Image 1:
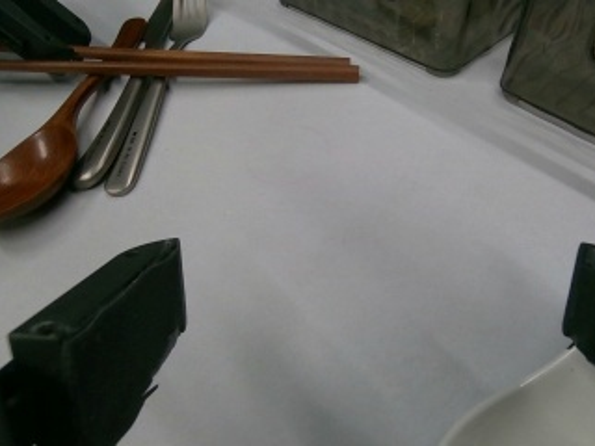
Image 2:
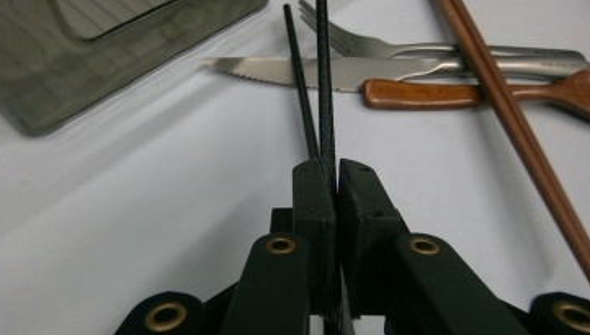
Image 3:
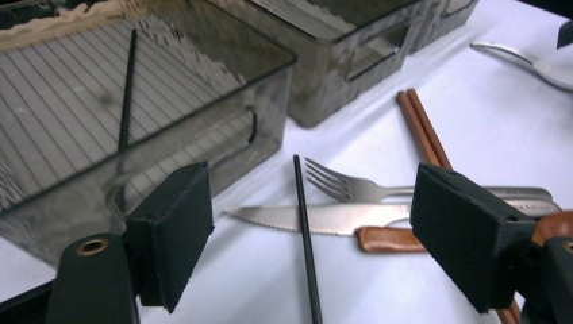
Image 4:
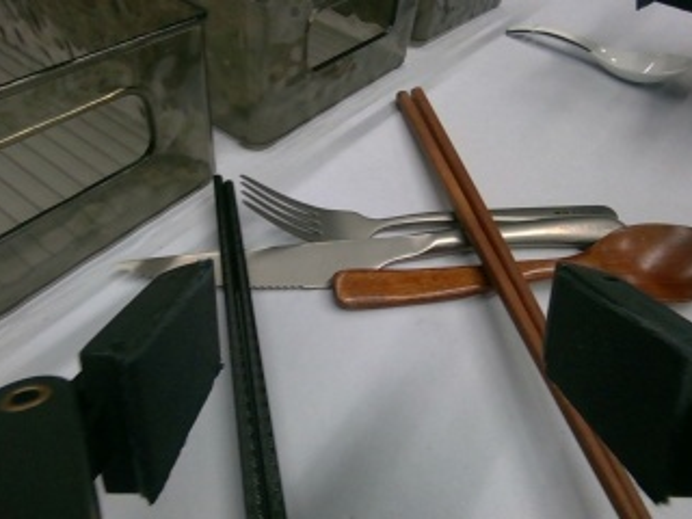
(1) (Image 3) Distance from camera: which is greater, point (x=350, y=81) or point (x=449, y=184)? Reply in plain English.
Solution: I'd go with point (x=350, y=81).
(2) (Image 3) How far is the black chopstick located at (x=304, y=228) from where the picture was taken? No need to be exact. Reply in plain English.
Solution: I'd estimate 18 centimeters.
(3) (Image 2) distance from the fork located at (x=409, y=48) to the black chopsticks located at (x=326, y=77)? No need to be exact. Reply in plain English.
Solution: Approximately 10 centimeters.
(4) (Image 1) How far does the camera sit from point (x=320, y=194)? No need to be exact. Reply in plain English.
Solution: About 17 centimeters.
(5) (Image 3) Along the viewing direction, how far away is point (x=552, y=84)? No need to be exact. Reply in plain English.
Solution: It's 32 centimeters away.
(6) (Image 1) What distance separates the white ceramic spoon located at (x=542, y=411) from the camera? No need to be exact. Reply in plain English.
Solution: About 10 centimeters.
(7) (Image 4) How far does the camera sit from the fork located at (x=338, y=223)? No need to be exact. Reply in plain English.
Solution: I'd estimate 21 centimeters.
